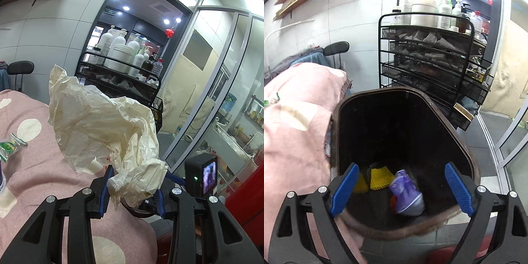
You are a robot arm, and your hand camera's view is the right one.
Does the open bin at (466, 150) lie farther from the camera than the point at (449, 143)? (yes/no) no
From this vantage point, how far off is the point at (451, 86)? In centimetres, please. 45.7 cm
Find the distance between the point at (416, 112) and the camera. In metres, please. 0.318 m
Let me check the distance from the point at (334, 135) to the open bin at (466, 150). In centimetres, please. 21.8 cm
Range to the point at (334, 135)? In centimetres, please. 19.2 cm
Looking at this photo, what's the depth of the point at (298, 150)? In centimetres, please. 11.8 cm
